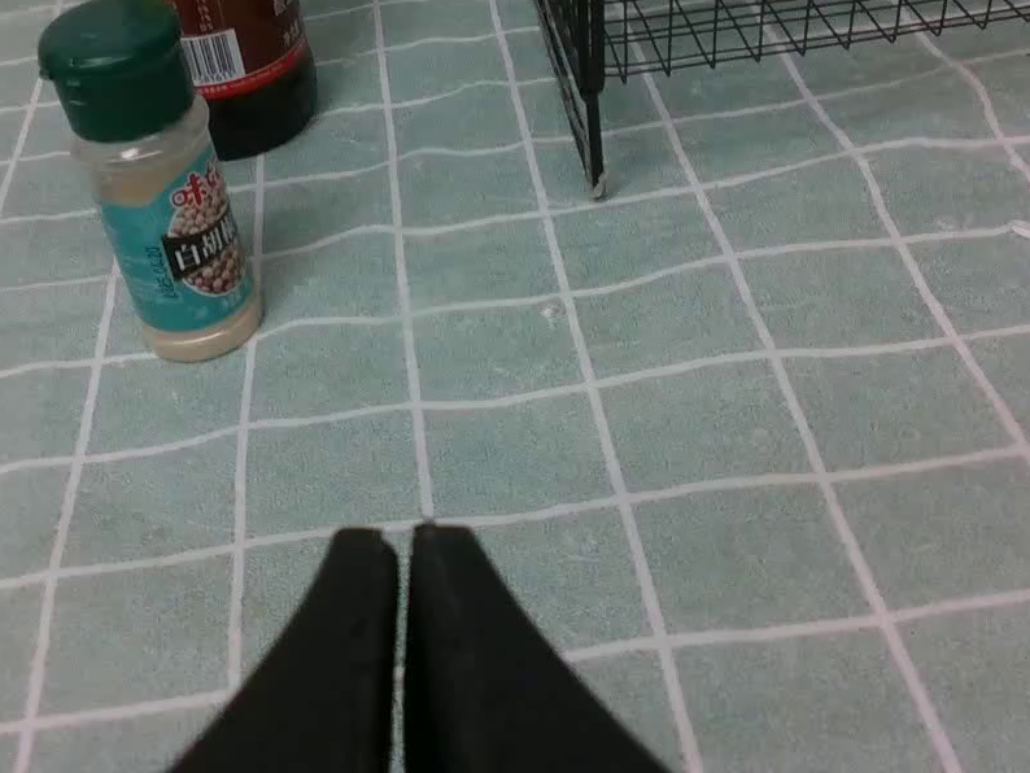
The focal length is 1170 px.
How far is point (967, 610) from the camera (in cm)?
25.6
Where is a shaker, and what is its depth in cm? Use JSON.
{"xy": [162, 183], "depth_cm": 30.8}
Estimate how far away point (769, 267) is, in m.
0.34
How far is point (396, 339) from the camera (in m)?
0.34
